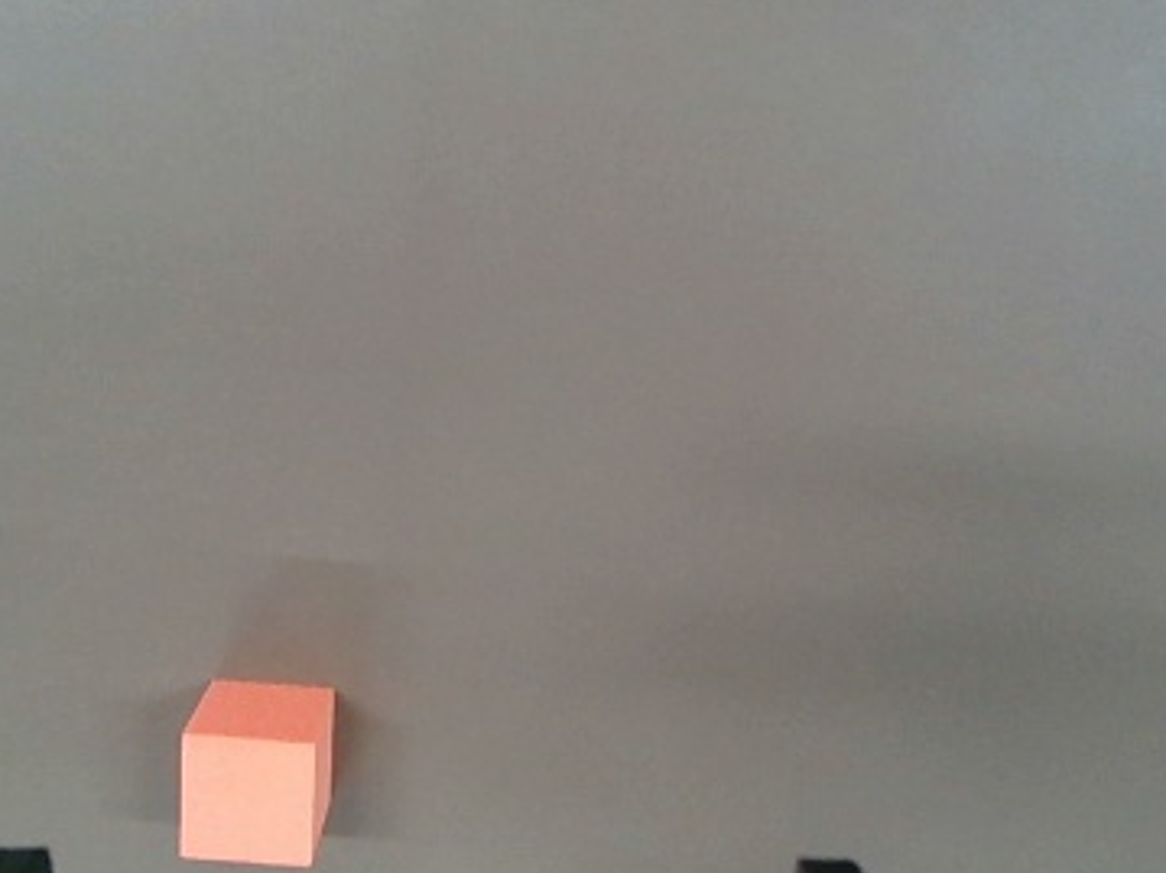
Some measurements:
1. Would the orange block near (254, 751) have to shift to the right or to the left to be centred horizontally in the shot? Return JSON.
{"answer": "right"}
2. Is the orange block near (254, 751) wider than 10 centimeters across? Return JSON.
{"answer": false}
